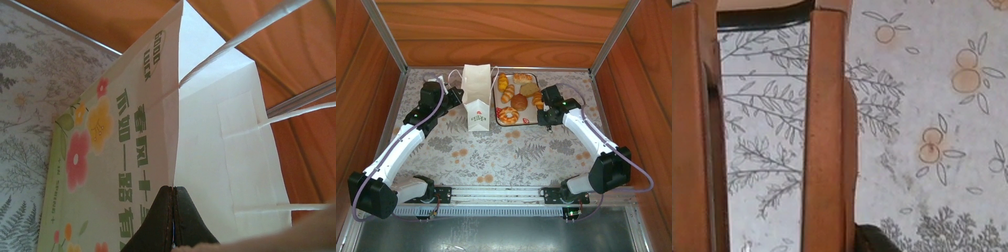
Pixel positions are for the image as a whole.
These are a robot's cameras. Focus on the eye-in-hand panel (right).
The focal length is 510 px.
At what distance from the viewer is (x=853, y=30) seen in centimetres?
22.8

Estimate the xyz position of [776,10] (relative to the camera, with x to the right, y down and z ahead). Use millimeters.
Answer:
(-27, -48, 208)

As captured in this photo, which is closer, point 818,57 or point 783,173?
point 818,57

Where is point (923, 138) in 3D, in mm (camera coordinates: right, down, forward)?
(37, 5, 241)

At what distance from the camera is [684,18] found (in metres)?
0.087

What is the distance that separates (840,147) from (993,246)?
19.1cm

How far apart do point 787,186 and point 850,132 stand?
152 millimetres

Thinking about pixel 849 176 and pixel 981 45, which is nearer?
pixel 849 176

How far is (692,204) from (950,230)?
189 millimetres

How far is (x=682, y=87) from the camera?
3.31 inches

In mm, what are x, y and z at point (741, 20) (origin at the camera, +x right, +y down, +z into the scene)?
(-41, -44, 206)

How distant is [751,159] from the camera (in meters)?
0.230

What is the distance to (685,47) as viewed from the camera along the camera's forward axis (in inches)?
3.38

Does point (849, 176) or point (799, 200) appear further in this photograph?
point (799, 200)

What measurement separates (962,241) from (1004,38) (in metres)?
0.095

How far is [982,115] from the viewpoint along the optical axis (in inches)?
9.60

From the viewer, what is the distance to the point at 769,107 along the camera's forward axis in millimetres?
228

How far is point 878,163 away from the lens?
240mm

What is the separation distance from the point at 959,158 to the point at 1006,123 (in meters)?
0.026

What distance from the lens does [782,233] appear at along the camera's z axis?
9.37 inches
